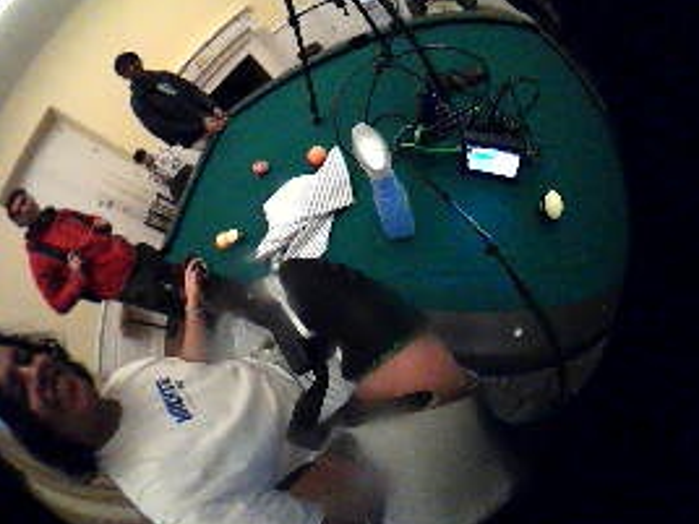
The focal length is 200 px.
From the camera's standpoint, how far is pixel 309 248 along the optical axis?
49.0cm

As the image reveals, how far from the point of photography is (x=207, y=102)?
0.96 metres

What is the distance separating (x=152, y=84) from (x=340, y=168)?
4.945 ft

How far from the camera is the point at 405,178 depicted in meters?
0.45

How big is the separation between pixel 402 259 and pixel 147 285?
124.4cm

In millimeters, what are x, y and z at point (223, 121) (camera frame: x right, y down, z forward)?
(-820, -981, 987)

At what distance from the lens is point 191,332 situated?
52.6cm

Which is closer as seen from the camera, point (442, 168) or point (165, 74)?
point (442, 168)

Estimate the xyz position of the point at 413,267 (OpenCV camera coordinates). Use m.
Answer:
(0.124, 0.012, 0.403)

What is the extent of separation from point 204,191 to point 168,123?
63.9cm

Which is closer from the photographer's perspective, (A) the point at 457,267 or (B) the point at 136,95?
(A) the point at 457,267

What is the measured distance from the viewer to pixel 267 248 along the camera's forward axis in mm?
452

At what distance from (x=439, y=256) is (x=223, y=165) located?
3.558ft

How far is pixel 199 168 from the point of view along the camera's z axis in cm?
95.3

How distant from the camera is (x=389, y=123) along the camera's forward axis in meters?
0.51

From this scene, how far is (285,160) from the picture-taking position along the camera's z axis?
637 millimetres

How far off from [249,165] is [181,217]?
0.60 meters

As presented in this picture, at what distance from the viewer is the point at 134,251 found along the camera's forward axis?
72.5 centimetres

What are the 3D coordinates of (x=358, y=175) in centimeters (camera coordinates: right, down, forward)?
(3.2, -22.1, 50.6)

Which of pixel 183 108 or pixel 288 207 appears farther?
pixel 183 108

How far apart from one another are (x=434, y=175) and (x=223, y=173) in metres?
0.96
